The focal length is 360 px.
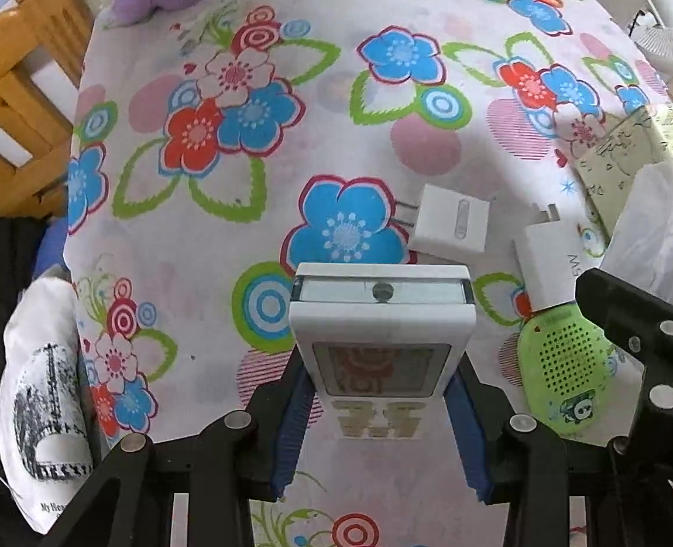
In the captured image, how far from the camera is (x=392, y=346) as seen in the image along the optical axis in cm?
8.6

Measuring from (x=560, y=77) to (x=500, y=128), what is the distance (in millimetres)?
122

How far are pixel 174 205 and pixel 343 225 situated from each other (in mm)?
127

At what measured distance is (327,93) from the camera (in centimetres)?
26.4

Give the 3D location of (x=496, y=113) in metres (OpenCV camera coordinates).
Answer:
(0.132, -0.134, 0.258)

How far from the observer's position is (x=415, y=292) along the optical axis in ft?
0.274

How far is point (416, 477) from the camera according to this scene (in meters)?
0.199

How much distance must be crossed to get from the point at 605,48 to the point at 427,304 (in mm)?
475

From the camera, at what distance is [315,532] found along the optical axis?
19.1 centimetres

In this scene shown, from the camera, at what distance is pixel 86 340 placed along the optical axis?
22.0cm

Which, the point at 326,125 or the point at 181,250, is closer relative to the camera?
the point at 181,250

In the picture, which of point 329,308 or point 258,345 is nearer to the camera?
point 329,308

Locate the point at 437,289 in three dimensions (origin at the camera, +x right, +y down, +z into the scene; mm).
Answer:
(24, 4, 83)

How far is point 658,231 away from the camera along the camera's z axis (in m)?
0.100

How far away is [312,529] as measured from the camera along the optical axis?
19.1 centimetres

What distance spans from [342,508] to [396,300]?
7.17 inches

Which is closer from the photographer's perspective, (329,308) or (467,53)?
(329,308)

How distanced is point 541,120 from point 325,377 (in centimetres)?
29.1

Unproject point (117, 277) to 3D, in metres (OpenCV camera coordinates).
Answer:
(-0.162, 0.005, 0.231)

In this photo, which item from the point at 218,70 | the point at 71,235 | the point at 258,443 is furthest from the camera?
the point at 218,70

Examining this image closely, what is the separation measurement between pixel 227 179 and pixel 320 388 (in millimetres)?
187

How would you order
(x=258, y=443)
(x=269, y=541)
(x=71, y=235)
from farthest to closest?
1. (x=71, y=235)
2. (x=269, y=541)
3. (x=258, y=443)

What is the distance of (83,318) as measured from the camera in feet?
0.734
